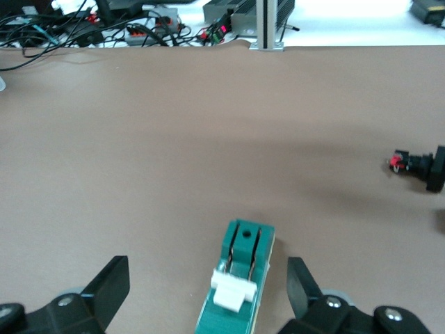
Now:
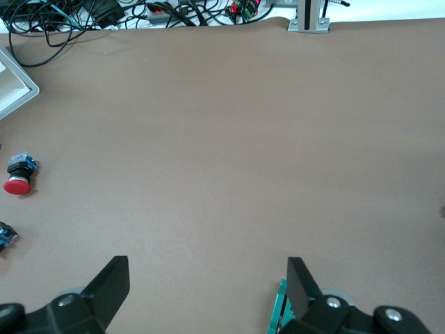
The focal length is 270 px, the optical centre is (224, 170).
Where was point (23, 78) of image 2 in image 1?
out of view
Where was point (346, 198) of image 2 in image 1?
[299, 162]
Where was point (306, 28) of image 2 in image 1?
[264, 47]
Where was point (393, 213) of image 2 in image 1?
[342, 171]
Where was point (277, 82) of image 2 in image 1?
[239, 82]
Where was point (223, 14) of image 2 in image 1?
[195, 40]
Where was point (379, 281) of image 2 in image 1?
[332, 225]
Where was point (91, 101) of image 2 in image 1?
[58, 95]
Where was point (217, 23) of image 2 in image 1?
[189, 45]
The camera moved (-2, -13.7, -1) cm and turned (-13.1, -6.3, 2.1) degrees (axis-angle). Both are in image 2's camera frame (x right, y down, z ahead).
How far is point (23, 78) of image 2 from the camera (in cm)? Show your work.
Same point in image 1: out of view, so can't triangulate
Depth by eye ~ 62.1 cm
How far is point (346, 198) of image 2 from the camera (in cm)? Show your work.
Same point in image 1: (299, 162)
Lens distortion: small
With the camera's turn undone = (299, 162) rotated by (13.1, 6.3, -2.1) degrees = (334, 93)
Parallax in y = 93 - 198 = -105 px
Pixels from centre = 93 - 170 = -77 px
Depth = (focal length * move down - pixels from centre * move ahead) / parallax = (270 * (-13.7) - (-77) * (-1)) / (-105) = (-3699 - 77) / (-105) = -3776 / (-105) = 36.0 cm
